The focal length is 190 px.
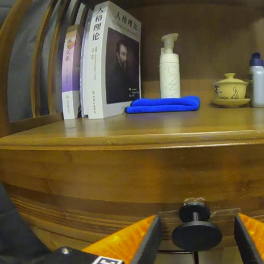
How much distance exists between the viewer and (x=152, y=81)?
0.48 m

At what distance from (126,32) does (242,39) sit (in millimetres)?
315

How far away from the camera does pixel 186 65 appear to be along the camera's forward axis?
454 millimetres

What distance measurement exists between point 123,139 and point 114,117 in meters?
0.17

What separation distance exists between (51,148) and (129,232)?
0.12 metres

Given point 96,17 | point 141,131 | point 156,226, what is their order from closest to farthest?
point 156,226 < point 141,131 < point 96,17

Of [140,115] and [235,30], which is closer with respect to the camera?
[140,115]

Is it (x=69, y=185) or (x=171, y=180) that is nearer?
(x=171, y=180)

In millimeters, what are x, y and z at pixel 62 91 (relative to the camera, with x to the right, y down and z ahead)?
(-155, -96, 373)

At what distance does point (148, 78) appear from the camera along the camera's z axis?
1.599 ft

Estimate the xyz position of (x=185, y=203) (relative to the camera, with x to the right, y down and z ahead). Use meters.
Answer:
(0.043, 0.072, 0.149)

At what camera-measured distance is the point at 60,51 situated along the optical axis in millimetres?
349

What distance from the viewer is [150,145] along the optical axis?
0.503 ft

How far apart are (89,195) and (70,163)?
1.57 inches

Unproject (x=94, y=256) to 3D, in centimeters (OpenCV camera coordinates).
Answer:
(-2.7, 7.0, 7.5)

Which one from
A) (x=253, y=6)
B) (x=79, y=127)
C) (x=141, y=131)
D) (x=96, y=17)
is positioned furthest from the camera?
(x=253, y=6)

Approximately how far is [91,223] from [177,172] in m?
0.12

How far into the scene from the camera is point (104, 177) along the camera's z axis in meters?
0.17

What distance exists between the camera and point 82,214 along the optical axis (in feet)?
0.61

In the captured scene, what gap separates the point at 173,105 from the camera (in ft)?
1.09

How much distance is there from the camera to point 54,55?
33.2 centimetres

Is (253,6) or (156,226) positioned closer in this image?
(156,226)

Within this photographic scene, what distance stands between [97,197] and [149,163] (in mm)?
70
